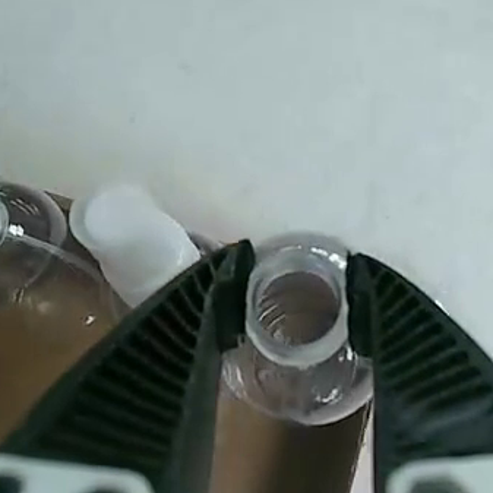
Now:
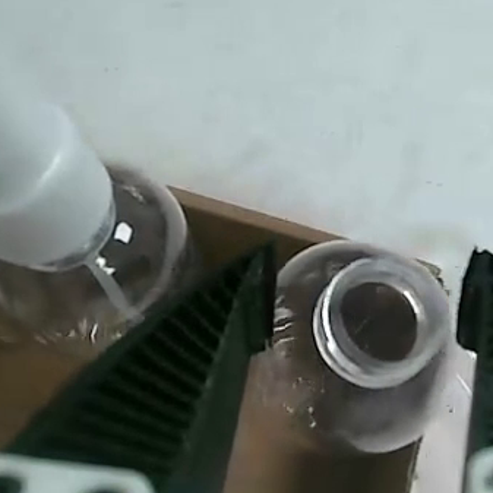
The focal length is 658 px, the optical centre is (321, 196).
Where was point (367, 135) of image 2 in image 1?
[337, 175]
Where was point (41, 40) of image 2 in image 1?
[74, 95]
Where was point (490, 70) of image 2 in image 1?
[438, 121]
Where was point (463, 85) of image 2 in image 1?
[415, 133]
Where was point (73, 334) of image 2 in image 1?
hidden
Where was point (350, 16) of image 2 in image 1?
[325, 74]
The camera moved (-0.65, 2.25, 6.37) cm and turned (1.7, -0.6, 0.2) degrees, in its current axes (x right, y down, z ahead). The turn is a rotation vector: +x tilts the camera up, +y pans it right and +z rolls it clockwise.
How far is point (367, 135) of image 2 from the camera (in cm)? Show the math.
Match in image 1: (337, 175)
Lens distortion: small
With the camera's turn undone = (337, 175) rotated by (-1.7, 0.6, -0.2) degrees = (344, 194)
Parallax in y = 194 - 135 = 59 px
Pixels from centre = 194 - 196 = -2 px
Depth = (focal length * move down - pixels from centre * move ahead) / parallax = (658 * 2.25 - (-2) * 6.37) / 59 = (1480.5 - (-12.74)) / 59 = 1493.24 / 59 = 25.3 cm
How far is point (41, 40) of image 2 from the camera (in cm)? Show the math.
Match in image 1: (74, 95)
Lens distortion: small
With the camera's turn undone = (74, 95) rotated by (-1.7, 0.6, -0.2) degrees = (83, 116)
Parallax in y = 116 - 40 = 76 px
Pixels from centre = 116 - 196 = -80 px
Depth = (focal length * move down - pixels from centre * move ahead) / parallax = (658 * 2.25 - (-80) * 6.37) / 76 = (1480.5 - (-509.6)) / 76 = 1990.1 / 76 = 26.2 cm
